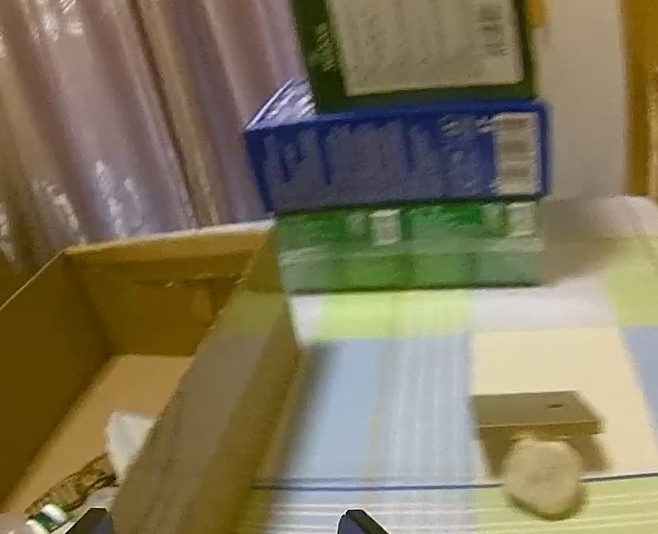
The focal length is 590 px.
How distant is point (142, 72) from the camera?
149.2 centimetres

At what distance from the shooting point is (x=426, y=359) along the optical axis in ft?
1.635

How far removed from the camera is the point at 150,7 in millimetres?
1335

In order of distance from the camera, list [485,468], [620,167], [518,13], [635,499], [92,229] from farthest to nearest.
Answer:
[92,229]
[620,167]
[518,13]
[485,468]
[635,499]

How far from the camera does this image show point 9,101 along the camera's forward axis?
1.531 meters

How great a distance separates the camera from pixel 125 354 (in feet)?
1.854

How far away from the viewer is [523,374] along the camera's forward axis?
46.3 cm

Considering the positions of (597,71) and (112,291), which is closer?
(112,291)

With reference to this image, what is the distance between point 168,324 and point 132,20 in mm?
1187

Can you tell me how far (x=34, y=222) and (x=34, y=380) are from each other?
4.882 feet

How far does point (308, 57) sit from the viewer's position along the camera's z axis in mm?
493

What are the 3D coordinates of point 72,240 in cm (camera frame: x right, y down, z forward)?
(-82.4, -10.8, 178.9)

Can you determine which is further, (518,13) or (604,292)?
(604,292)

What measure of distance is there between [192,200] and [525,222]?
126.1 centimetres

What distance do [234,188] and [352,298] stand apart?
3.605 ft

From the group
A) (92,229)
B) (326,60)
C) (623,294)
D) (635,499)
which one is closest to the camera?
(635,499)

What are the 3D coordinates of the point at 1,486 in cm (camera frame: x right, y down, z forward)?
(-26.6, 17.3, 40.2)

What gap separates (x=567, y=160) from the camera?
3.272ft

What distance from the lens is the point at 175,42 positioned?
1391 millimetres

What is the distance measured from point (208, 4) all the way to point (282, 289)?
116.1 centimetres

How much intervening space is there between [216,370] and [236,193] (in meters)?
1.335

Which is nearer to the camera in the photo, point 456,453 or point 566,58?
point 456,453

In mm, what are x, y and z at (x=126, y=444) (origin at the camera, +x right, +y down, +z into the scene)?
(-139, 121, 375)
